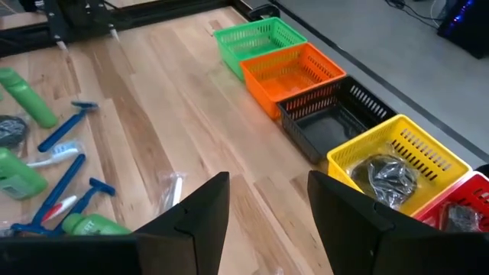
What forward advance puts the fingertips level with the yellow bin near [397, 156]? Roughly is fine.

0.24 meters.

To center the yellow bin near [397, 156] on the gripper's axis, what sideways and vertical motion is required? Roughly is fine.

0.21 meters right / 0.10 meters down.

